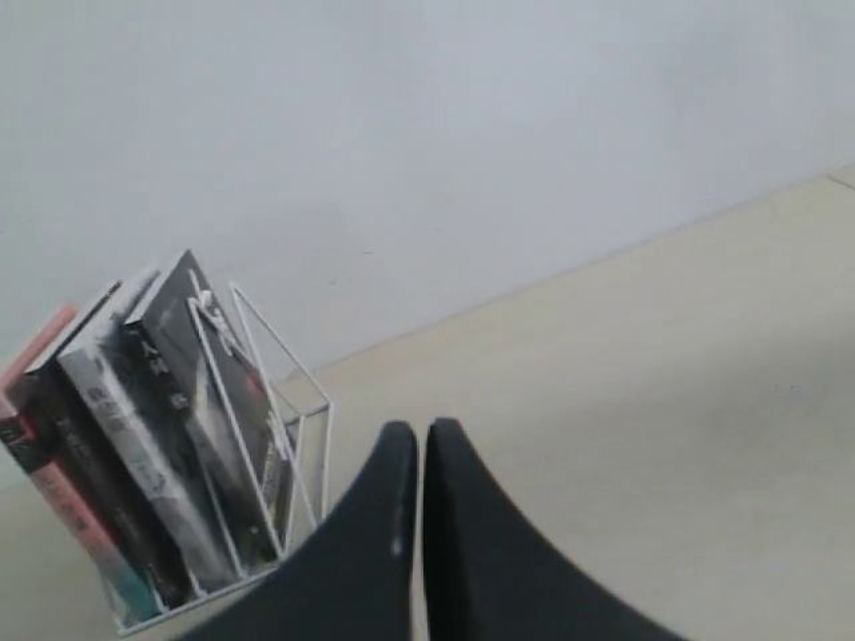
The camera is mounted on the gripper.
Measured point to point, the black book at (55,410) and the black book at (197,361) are 3.5 inches apart.
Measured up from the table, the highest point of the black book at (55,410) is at 7.9 inches.
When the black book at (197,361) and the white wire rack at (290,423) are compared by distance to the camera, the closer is the black book.
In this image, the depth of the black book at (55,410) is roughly 16.4 inches.
